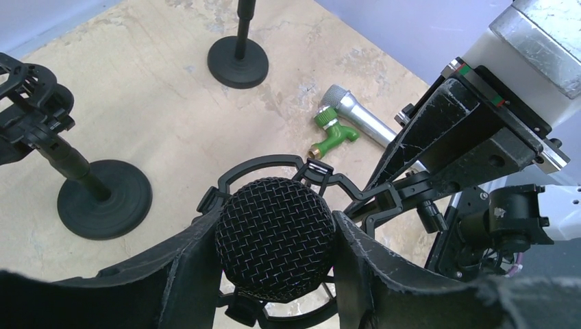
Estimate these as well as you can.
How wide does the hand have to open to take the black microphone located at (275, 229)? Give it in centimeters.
4.8

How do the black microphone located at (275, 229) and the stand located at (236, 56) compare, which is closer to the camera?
black microphone

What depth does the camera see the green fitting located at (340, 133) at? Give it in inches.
20.3

